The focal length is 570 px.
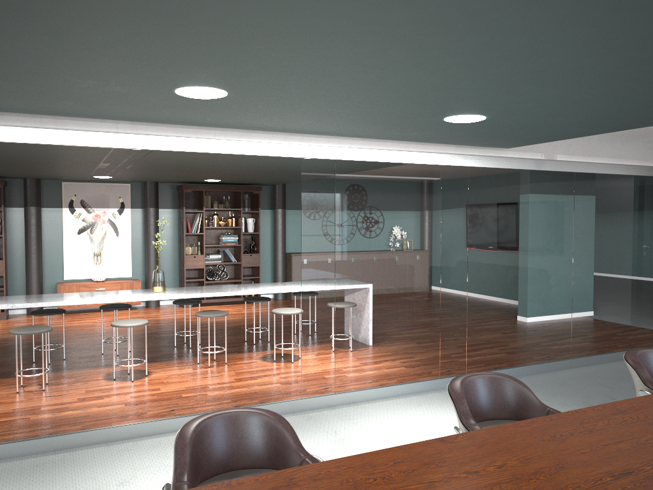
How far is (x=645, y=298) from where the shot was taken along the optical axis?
5.88 m

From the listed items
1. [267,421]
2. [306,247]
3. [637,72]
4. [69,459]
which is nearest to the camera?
[267,421]

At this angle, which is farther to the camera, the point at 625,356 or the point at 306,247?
the point at 306,247

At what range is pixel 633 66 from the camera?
88.3 inches

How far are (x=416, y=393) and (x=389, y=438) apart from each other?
0.99m

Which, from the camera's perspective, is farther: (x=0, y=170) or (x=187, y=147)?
(x=0, y=170)

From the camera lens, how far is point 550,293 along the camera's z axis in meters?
5.29

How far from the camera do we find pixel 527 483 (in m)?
1.54

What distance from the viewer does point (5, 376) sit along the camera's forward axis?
513 cm

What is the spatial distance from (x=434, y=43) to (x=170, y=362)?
4569 millimetres

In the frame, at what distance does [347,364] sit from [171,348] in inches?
106

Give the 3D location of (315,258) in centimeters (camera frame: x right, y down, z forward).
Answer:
(-8, 10, 423)

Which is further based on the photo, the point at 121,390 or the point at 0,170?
the point at 0,170

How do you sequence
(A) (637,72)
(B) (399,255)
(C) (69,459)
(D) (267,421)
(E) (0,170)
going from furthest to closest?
(E) (0,170) → (B) (399,255) → (C) (69,459) → (A) (637,72) → (D) (267,421)

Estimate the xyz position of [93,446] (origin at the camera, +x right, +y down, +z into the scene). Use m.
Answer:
(-1.47, 1.27, 3.56)

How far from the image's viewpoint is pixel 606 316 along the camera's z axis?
563 cm

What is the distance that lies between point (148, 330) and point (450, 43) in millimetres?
6263

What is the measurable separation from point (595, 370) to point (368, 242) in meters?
2.71

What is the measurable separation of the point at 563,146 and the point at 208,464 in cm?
447

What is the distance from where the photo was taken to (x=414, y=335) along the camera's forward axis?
4636mm

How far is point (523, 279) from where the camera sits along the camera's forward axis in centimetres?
513

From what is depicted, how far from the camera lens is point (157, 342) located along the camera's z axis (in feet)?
21.5

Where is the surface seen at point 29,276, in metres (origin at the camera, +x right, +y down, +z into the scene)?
(-4.41, 0.47, 8.39)
